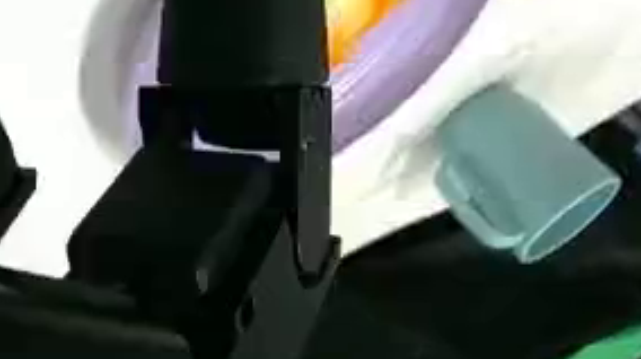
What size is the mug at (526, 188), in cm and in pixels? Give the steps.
Actual size ≈ 11.2 cm
Edge pixels: (447, 118), (577, 234)
Size in pixels = √((577 − 447)² + (234 − 118)²) = 174 px
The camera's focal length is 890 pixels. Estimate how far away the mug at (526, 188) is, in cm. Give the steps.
Distance = focal length × actual size / size in pixels = 890 × 11.2 / 174 = 57.3 cm
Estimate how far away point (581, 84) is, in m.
0.654
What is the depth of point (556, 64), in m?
0.598
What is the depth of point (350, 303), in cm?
98.1
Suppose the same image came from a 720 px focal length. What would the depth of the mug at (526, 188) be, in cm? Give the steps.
Distance = focal length × actual size / size in pixels = 720 × 11.2 / 174 = 46.3 cm
